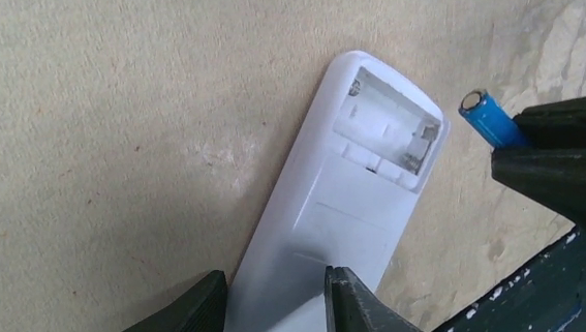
Prompt: How far away does the point at column 504, row 158 sit from the point where this was shot?
Response: About 141 millimetres

Prompt: How far away does the point at column 201, row 131 sit from the point where this was shot?
Response: About 136 millimetres

Prompt: How far away does the point at column 366, row 186 sit from the point where this was shot?
Response: About 151 millimetres

Prompt: How far away does the point at column 348, row 40 sit from the point where this was shot?
Response: About 155 millimetres

Prompt: How far away does the point at column 300, row 34 sit from the point where this was shot?
Response: About 146 millimetres

Prompt: How far away does the point at column 235, row 52 sit from the point where this was shot?
Response: About 136 millimetres

Prompt: What distance separates the point at column 235, row 52 from the point at column 348, row 40?
Response: About 42 millimetres

